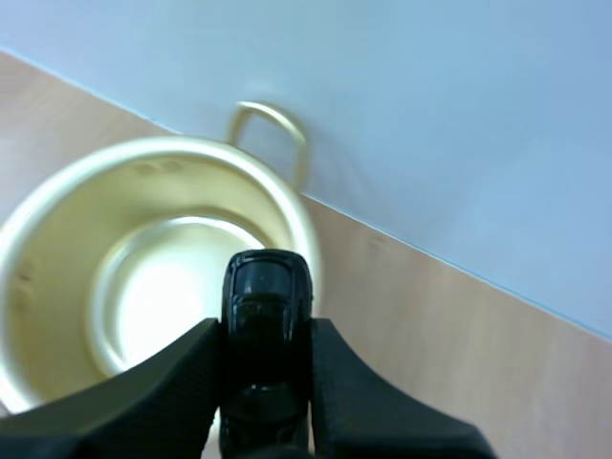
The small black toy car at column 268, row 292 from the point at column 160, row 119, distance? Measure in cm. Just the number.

25.5

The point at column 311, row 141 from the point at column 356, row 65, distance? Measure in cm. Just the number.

6.8

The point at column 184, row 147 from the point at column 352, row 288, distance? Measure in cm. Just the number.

14.1

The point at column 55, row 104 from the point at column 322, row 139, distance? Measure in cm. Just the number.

25.8

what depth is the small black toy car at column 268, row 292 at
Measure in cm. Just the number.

10.5

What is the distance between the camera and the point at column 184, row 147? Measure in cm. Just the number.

21.1

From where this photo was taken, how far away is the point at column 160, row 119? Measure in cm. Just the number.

30.5

